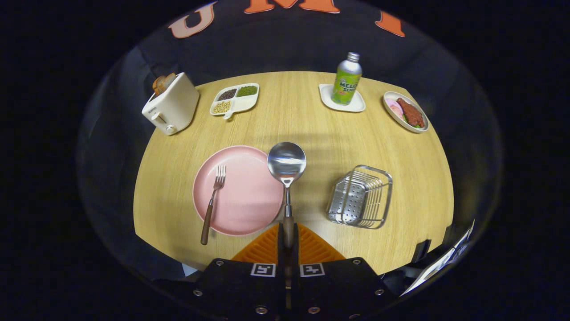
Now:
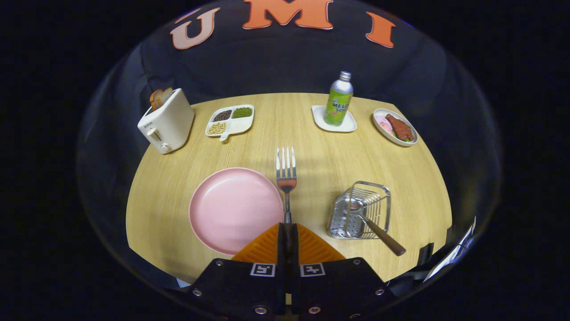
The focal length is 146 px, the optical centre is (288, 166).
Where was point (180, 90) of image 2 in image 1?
[183, 74]
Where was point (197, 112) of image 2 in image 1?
[201, 93]
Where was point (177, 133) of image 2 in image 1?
[181, 115]
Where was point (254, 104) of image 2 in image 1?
[259, 83]
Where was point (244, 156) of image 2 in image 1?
[248, 134]
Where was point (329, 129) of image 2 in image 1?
[336, 108]
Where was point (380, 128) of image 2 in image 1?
[390, 111]
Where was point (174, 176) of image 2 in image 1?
[179, 156]
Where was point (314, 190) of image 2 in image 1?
[317, 170]
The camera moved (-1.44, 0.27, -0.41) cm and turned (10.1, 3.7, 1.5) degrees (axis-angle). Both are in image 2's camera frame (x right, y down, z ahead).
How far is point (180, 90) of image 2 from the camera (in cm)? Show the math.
Same point in image 1: (183, 74)
Lens distortion: too large to triangulate
Depth by eye ≈ 32.7 cm
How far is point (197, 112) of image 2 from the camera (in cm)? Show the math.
Same point in image 1: (201, 93)
Lens distortion: too large to triangulate
Depth by eye ≈ 49.7 cm
